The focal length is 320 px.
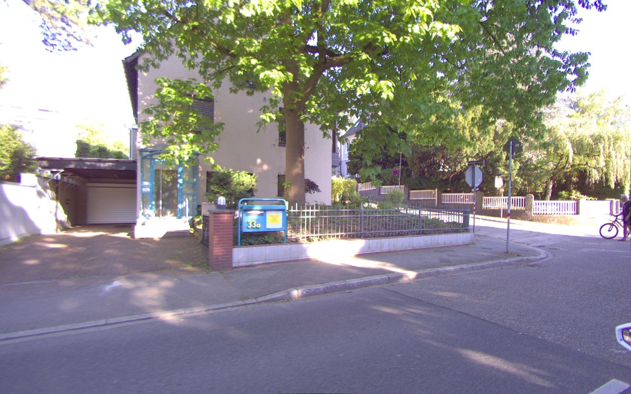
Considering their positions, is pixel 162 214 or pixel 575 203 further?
pixel 575 203

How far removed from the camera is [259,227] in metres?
7.28

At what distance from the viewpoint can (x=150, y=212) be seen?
1228 cm

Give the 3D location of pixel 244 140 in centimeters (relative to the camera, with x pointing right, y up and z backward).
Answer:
(-347, 269, -1524)

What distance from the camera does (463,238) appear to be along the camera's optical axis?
10809 millimetres

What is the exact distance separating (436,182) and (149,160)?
21.1m

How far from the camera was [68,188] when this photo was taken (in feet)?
56.8

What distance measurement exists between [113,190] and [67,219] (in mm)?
3085

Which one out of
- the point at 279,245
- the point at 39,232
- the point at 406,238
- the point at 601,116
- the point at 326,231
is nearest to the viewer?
the point at 279,245

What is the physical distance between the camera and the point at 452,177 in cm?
2601

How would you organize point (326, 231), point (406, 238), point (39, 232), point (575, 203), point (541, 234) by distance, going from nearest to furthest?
point (326, 231) → point (406, 238) → point (39, 232) → point (541, 234) → point (575, 203)

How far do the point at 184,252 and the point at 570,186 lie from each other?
31.6 m

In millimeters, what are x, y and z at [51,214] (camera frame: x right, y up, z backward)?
(-11532, -644, -13992)

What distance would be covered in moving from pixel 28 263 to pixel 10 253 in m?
1.71

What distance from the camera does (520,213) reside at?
850 inches

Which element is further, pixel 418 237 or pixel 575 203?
pixel 575 203

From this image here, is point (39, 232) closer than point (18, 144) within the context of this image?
Yes

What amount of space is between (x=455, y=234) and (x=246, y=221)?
697 cm

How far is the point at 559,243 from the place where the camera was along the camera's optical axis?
1195cm

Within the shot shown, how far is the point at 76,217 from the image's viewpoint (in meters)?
18.8

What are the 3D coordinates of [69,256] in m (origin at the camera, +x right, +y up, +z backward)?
(-5.73, -1.26, -7.47)

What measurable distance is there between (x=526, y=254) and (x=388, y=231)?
151 inches

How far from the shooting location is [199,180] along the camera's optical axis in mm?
14359
